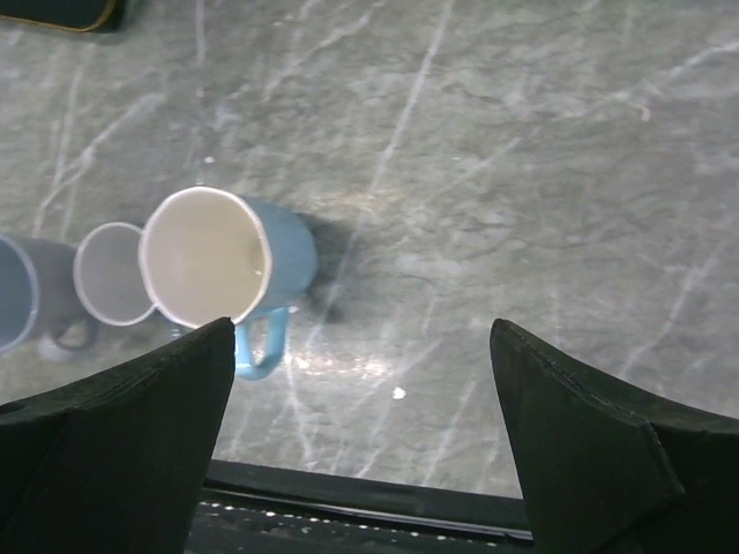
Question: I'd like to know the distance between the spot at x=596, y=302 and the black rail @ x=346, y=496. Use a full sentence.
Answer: The estimated distance from the black rail @ x=346, y=496 to the spot at x=596, y=302 is 0.245 metres.

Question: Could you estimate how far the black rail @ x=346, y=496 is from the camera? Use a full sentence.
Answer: The camera depth at the black rail @ x=346, y=496 is 0.366 metres.

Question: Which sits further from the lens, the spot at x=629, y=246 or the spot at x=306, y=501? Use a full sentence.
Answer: Of the spot at x=306, y=501 and the spot at x=629, y=246, the one with the larger depth is the spot at x=306, y=501.

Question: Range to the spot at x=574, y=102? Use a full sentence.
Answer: Looking through the camera, the spot at x=574, y=102 is about 0.314 metres away.

